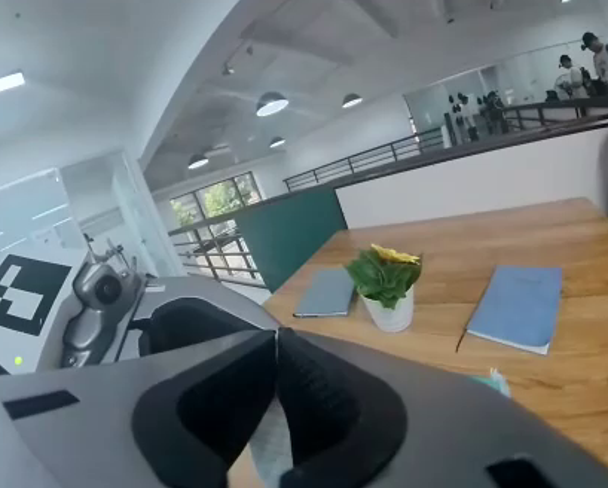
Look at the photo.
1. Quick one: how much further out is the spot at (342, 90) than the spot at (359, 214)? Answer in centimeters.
373 centimetres
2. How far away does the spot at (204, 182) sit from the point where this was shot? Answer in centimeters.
492 centimetres
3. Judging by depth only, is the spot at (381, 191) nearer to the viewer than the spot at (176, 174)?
yes
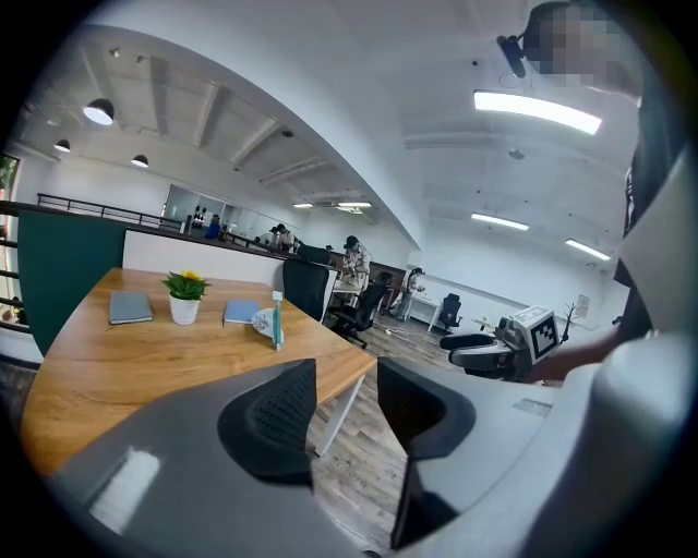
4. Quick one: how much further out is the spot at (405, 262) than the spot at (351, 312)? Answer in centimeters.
255 centimetres
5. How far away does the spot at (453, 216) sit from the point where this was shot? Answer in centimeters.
384 centimetres
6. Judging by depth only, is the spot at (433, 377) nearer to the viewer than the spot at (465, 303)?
yes
